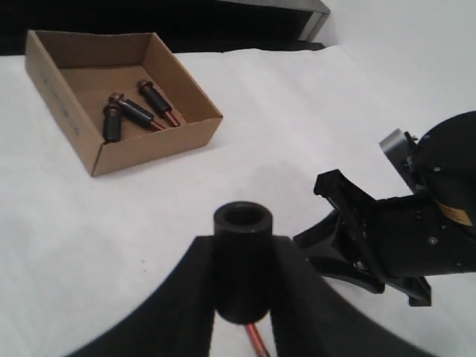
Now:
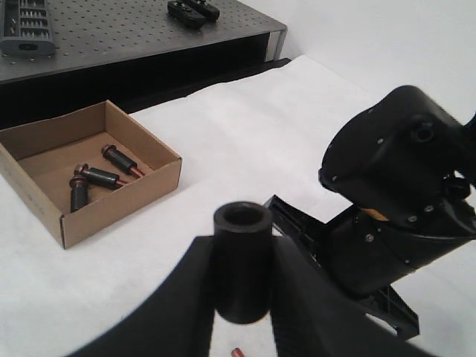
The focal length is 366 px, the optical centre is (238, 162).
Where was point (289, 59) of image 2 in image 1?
[323, 45]
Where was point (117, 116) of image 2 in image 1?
[160, 52]
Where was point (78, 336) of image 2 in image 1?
[98, 269]
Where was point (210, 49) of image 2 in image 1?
[256, 11]
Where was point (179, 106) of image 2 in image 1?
[216, 61]
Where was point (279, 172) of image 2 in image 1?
[303, 155]
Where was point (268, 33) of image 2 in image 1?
[311, 12]
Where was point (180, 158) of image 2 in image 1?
[221, 116]
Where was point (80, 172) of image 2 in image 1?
[116, 101]
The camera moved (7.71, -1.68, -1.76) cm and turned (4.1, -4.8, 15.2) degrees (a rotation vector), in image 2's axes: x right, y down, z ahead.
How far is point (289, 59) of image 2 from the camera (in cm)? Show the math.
In image 1: (323, 45)
Lens distortion: small
With the camera's turn undone = (323, 45) rotated by (-4.1, 4.8, -15.2) degrees = (323, 49)
Parallax in x = 323 - 289 = 34 px
Pixels from centre = 323 - 238 = 85 px
Depth = (focal length * move right - pixels from centre * move ahead) / parallax = (366 * 7.71 - 85 * (-1.76)) / 34 = (2821.86 - (-149.6)) / 34 = 2971.46 / 34 = 87.4 cm
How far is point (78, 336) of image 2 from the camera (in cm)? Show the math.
In image 1: (98, 269)
Lens distortion: small
With the camera's turn undone = (98, 269) rotated by (-4.1, 4.8, -15.2) degrees = (165, 324)
Parallax in x = 165 - 78 = 87 px
Pixels from centre = 165 - 238 = -73 px
Depth = (focal length * move right - pixels from centre * move ahead) / parallax = (366 * 7.71 - (-73) * (-1.76)) / 87 = (2821.86 - 128.48) / 87 = 2693.38 / 87 = 31.0 cm
